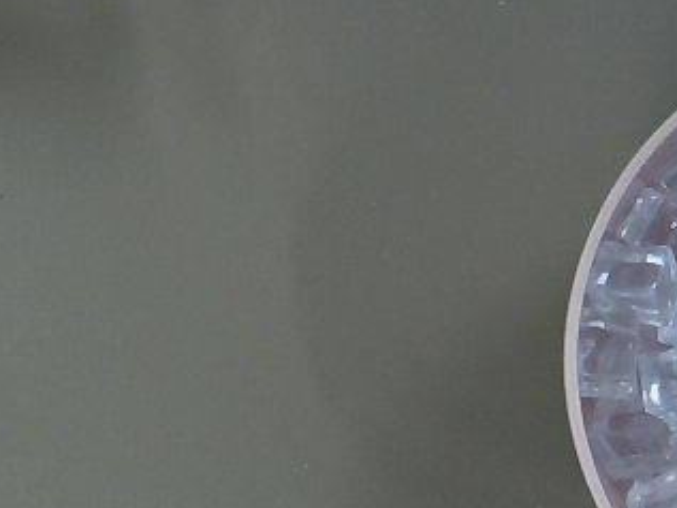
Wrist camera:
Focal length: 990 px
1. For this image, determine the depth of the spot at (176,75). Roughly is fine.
40 cm
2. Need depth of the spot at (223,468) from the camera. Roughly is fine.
38 cm
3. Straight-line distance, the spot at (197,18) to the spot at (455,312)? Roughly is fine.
16 cm
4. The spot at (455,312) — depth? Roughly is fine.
38 cm
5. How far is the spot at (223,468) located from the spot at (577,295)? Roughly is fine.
16 cm
